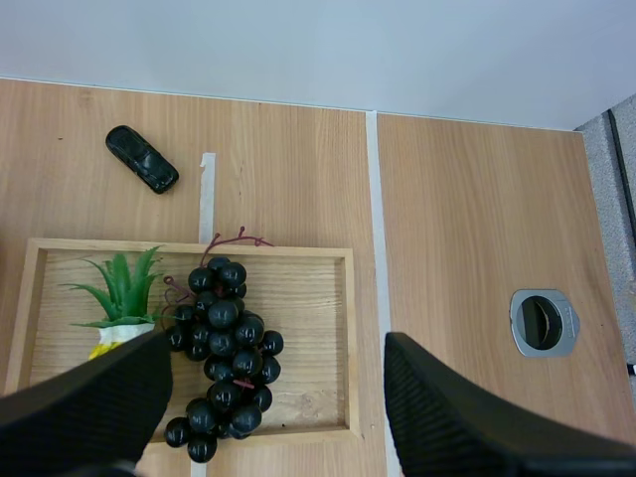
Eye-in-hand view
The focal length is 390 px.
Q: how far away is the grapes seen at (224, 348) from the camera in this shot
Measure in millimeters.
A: 273 millimeters.
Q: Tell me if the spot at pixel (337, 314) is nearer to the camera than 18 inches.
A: Yes.
